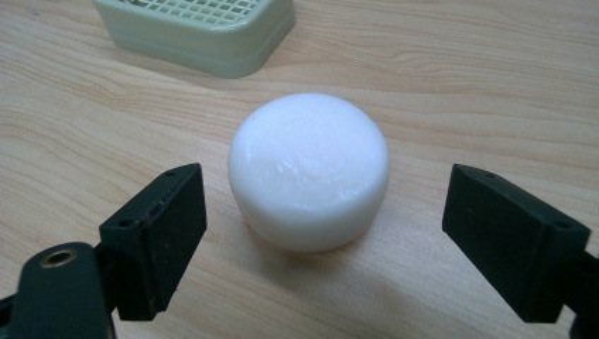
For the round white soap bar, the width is six centimetres.
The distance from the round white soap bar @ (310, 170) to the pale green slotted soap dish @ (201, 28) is twelve centimetres.
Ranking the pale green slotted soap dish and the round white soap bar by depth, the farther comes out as the pale green slotted soap dish.
